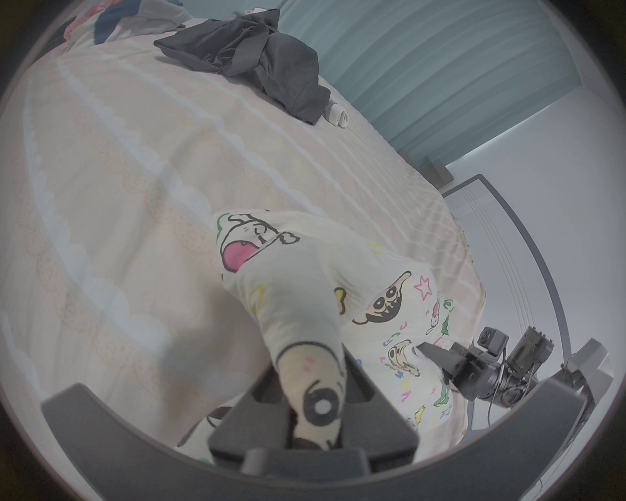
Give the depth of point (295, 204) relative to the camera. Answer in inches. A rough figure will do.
6 inches, roughly.
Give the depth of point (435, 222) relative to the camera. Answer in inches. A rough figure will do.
20 inches, roughly.
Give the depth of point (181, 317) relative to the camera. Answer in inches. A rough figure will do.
3 inches, roughly.
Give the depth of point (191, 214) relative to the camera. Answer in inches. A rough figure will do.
4 inches, roughly.
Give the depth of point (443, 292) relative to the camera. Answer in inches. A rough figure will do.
13 inches, roughly.
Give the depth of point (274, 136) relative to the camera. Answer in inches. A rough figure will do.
7 inches, roughly.
